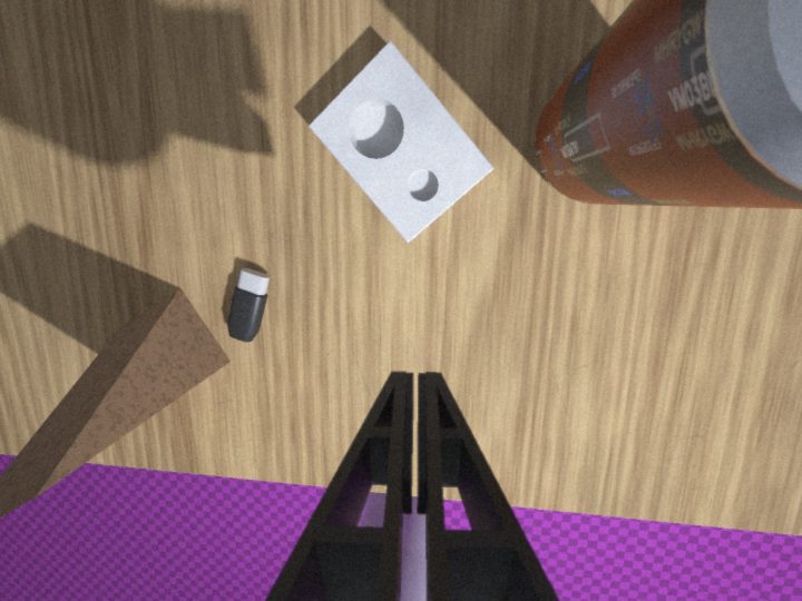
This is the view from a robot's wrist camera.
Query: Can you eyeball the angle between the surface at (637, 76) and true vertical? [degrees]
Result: 0
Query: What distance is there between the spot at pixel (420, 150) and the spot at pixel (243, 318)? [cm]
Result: 11
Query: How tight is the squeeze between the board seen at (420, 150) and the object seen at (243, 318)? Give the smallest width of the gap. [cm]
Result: 6
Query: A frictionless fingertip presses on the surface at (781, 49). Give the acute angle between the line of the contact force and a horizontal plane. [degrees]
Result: 90
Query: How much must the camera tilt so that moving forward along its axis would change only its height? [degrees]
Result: 15
